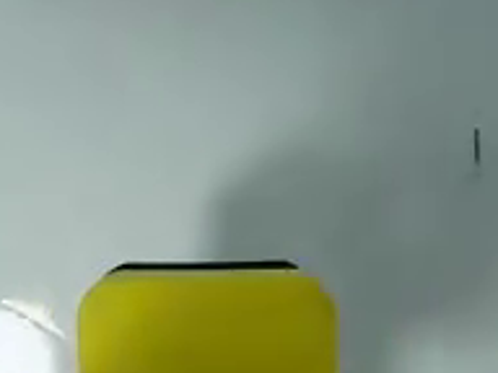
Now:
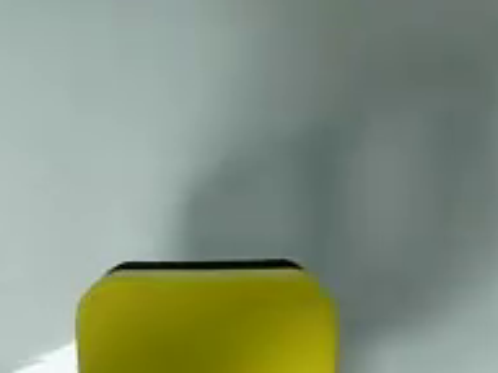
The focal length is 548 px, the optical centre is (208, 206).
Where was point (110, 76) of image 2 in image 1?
out of view
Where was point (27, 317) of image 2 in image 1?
out of view
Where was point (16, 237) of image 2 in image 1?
out of view
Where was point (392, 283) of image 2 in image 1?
out of view
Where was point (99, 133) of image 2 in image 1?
out of view
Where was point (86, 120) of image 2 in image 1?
out of view
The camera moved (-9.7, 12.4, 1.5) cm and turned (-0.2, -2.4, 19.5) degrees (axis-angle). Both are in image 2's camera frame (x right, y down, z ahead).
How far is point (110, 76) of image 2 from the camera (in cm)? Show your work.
Same point in image 1: out of view, so can't triangulate
Estimated depth ≈ 16.4 cm
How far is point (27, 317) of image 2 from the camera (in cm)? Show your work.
Same point in image 1: out of view, so can't triangulate
Estimated depth ≈ 16.7 cm
